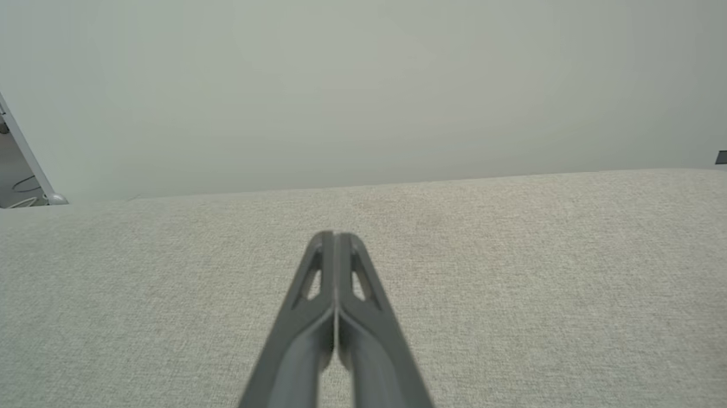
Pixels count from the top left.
distance from point (26,179) to point (125,267), in centimeters?
Answer:
179.6
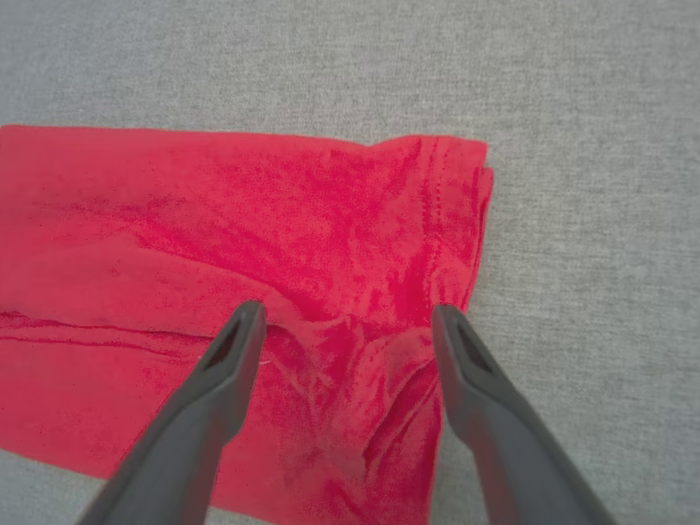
distance from point (624,124) to point (665,505), in centimeters?
Answer:
12.0
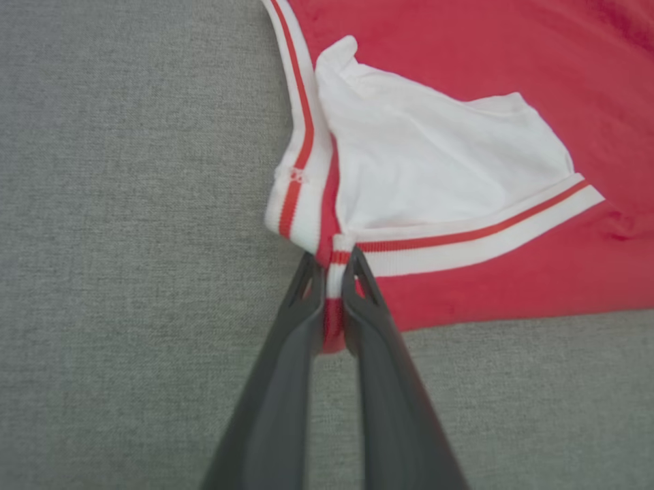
distance from point (227,226) to point (544,60), in centimeters?
Answer:
22.0
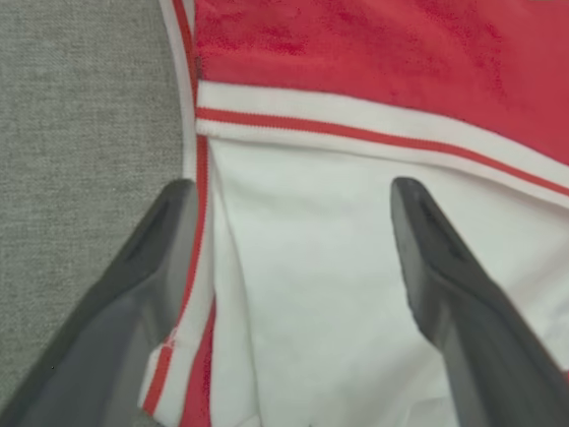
distance from point (258,239) to point (558,322), in centimeters?
Answer:
10.5
